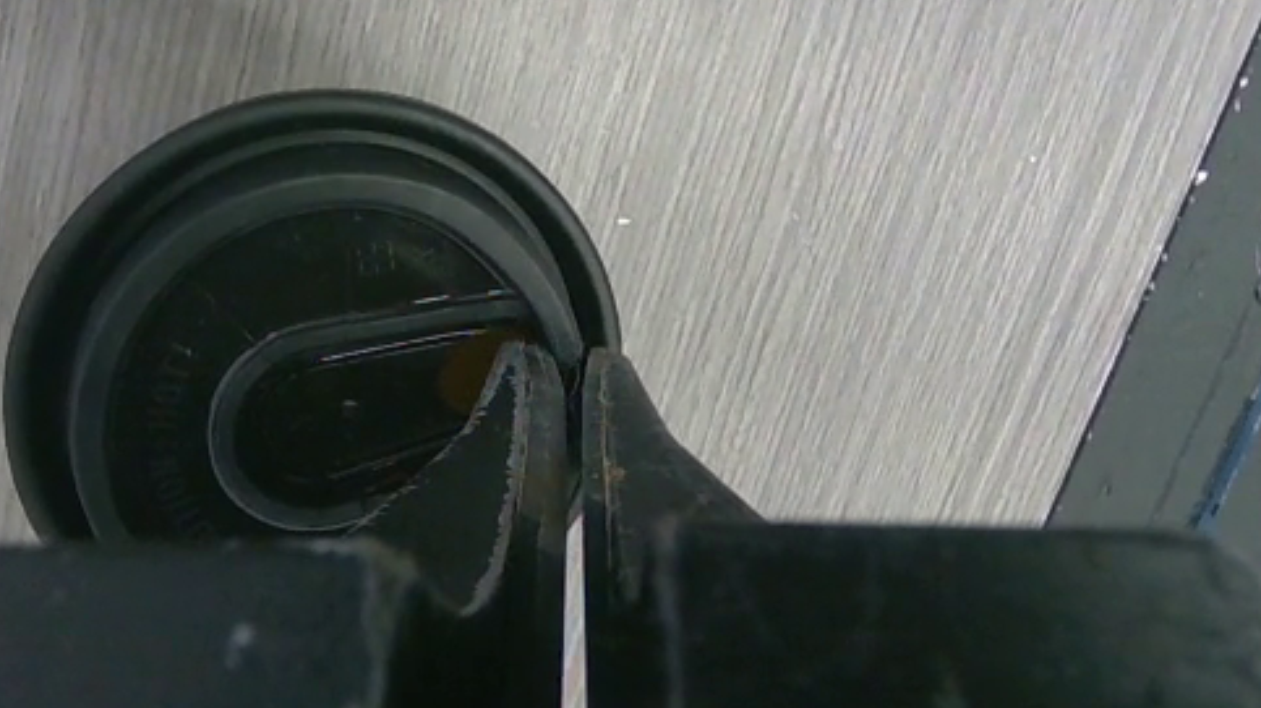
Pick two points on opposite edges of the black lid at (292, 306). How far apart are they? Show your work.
Real size ≈ 8.5 cm
Endpoints: (19, 490), (518, 156)
Apparent size = √((518 − 19)² + (490 − 156)²) = 600 px
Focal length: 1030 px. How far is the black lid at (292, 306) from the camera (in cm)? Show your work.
Distance from the camera = focal length × real size / apparent size = 1030 × 8.5 / 600 = 14.6 cm
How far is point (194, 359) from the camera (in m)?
0.137
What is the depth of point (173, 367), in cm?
13.7
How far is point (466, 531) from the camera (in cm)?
8.1
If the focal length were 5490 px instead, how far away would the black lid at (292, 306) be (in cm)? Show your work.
Distance from the camera = focal length × real size / apparent size = 5490 × 8.5 / 600 = 77.8 cm
